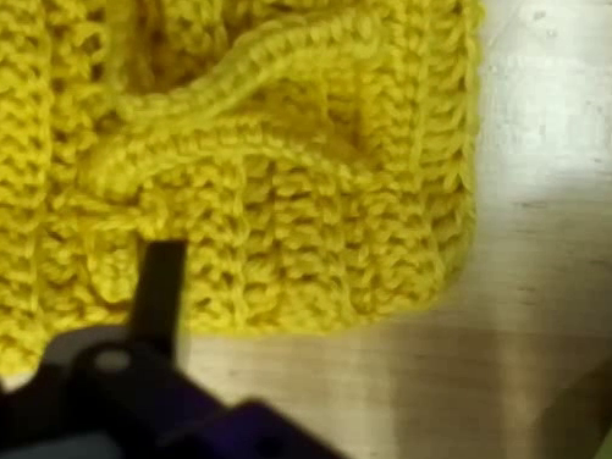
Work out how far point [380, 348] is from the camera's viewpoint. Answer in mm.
262 mm
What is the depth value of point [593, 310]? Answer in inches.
10.4 in
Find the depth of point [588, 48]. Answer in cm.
24.8 cm
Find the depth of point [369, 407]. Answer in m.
0.265 m
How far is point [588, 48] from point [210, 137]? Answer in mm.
112 mm
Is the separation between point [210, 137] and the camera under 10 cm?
No
